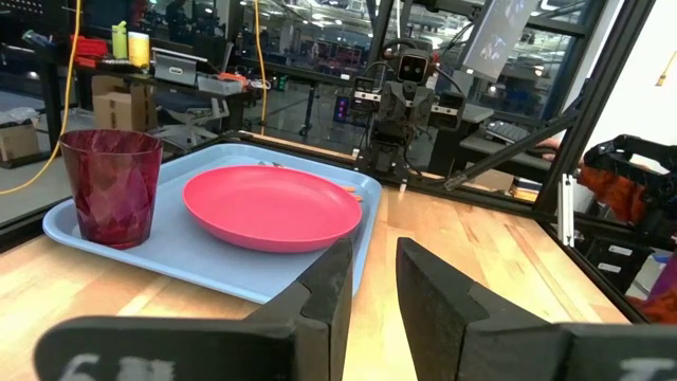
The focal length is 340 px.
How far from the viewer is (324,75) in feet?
11.91

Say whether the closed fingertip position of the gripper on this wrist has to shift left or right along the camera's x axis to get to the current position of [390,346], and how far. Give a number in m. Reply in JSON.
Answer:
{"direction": "right", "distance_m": 0.038}

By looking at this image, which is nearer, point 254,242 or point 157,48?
point 254,242

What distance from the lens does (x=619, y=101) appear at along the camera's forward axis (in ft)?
2.28

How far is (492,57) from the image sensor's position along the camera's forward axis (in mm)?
1177

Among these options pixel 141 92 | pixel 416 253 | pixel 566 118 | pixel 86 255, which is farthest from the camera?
pixel 141 92

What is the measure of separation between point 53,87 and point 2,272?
2912 millimetres

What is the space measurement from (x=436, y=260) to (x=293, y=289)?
1.47 inches

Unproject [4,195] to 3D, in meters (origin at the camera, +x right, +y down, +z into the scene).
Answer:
(-2.013, 0.008, 2.028)

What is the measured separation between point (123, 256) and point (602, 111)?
82.0 cm

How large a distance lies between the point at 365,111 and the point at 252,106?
7.429ft

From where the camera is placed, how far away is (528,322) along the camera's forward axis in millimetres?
58

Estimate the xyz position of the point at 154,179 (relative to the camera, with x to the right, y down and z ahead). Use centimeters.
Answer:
(-20.7, -1.6, 37.7)

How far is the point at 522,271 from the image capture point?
53.7cm

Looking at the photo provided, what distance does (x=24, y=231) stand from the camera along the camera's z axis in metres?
0.37

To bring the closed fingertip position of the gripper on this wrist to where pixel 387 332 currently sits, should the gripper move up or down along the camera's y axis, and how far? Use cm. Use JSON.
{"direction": "down", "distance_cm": 12.4}

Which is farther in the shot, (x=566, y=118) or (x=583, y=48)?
(x=583, y=48)

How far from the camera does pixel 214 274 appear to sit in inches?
14.78

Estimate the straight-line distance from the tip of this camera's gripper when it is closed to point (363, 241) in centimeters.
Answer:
36.9

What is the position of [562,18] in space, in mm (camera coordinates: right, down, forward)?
(2158, -1714, 3309)

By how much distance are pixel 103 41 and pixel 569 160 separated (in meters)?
2.75

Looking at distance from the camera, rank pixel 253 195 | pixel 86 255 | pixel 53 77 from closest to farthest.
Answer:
pixel 86 255, pixel 253 195, pixel 53 77

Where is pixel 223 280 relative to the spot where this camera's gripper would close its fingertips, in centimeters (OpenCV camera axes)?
(-13.7, 7.5, 25.8)

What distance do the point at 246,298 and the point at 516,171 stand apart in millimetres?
926

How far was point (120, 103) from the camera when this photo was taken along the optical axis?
10.377 feet

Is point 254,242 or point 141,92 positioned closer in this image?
point 254,242

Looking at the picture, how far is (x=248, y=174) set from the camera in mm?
585
